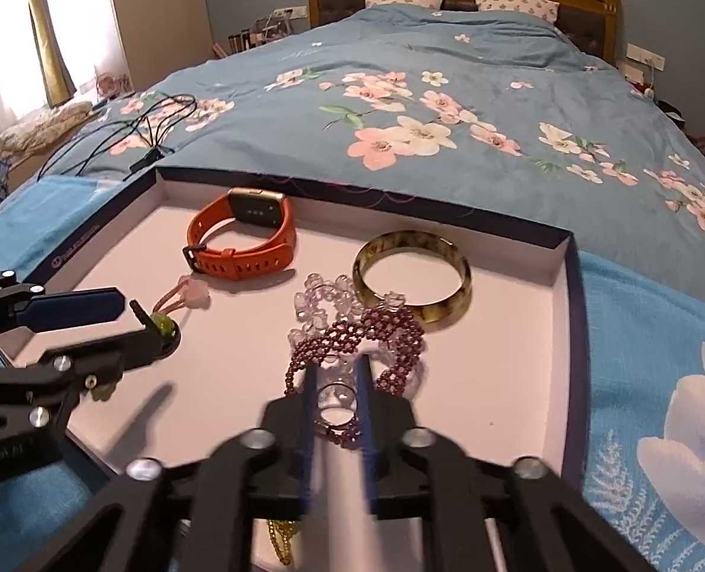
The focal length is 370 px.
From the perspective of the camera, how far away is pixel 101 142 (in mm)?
663

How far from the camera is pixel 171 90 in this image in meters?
0.918

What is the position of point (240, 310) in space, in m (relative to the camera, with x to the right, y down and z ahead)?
(-0.058, 0.013, 0.183)

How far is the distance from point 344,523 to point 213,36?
3131mm

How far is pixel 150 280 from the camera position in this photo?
0.663 feet

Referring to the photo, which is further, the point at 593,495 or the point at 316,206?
the point at 316,206

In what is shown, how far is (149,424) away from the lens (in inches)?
5.42

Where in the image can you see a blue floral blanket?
(690, 403)

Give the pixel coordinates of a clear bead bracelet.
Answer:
[327,299]

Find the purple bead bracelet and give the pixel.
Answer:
(362, 344)

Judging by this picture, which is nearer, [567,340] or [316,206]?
[567,340]

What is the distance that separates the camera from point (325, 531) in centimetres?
10.9

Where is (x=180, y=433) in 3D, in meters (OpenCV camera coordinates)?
(-0.073, 0.064, 0.136)

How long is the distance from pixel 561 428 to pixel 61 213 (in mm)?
421

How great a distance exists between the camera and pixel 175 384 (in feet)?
0.501

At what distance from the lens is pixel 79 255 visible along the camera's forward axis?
20.3cm

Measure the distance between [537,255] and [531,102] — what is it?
0.737m

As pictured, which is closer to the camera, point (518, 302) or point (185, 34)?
point (518, 302)

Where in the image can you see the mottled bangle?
[412,278]

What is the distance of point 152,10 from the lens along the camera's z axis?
165.3 centimetres

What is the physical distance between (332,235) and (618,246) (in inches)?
12.65
